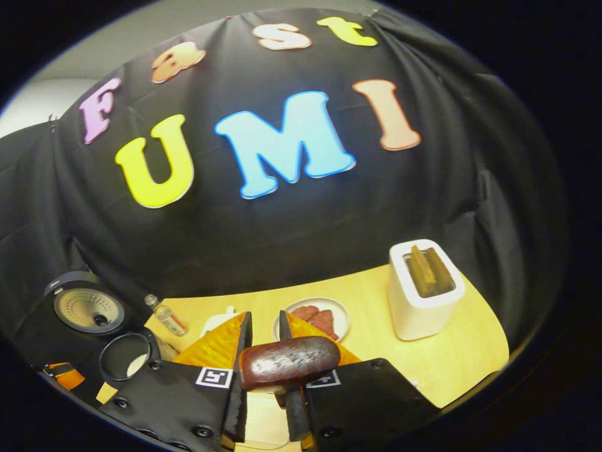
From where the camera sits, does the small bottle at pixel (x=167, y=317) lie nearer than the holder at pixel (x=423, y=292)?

No

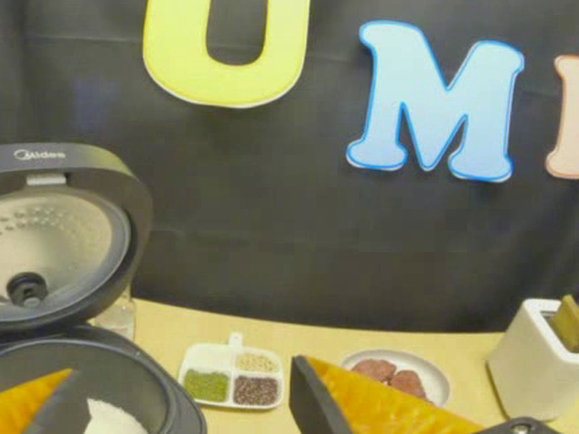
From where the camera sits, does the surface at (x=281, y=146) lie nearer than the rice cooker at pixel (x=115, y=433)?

No

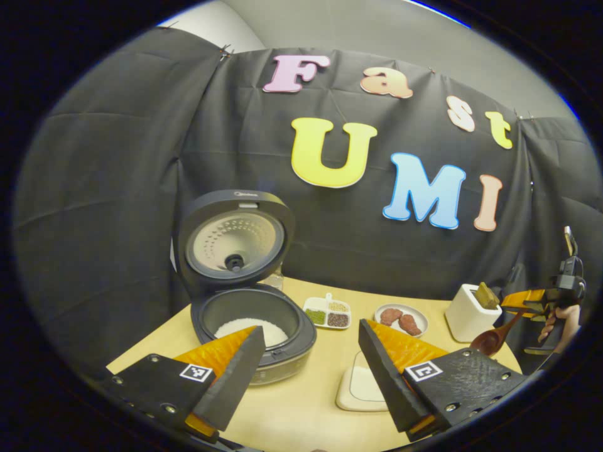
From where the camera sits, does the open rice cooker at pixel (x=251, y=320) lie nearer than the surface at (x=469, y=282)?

Yes

